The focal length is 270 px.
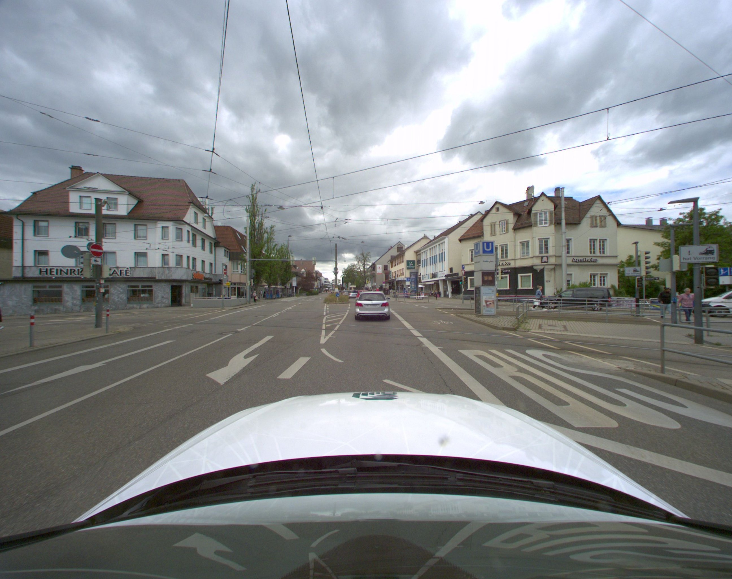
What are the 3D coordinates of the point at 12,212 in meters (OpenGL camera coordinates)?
(-35.25, 7.28, -26.91)

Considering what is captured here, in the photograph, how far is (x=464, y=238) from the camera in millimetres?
39059

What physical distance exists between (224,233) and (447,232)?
41707 mm

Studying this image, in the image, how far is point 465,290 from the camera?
39.2 meters

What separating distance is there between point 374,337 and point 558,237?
30931 mm

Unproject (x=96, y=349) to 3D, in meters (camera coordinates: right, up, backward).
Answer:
(-8.12, -1.80, -8.10)

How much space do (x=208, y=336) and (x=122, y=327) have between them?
308 inches

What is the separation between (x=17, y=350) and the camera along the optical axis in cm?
792

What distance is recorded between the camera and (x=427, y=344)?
25.5 feet

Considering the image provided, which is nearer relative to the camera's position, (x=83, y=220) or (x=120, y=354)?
(x=120, y=354)

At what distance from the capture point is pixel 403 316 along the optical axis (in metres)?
15.7

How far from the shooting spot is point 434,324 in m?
12.1

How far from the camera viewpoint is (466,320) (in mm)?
13535

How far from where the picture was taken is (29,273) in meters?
27.2

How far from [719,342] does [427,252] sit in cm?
4802

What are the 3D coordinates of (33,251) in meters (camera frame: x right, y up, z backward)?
(-33.69, 3.55, -27.34)

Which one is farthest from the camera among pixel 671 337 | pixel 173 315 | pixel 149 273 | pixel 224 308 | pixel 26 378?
pixel 149 273

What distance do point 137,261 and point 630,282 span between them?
60.5 metres

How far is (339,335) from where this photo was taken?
384 inches

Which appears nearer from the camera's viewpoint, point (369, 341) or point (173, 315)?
point (369, 341)

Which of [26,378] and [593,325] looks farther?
[593,325]

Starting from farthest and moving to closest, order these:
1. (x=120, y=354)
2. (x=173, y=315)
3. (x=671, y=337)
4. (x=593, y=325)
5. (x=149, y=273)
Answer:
(x=149, y=273) > (x=173, y=315) > (x=593, y=325) > (x=671, y=337) > (x=120, y=354)

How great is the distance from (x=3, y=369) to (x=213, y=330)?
5.50 metres
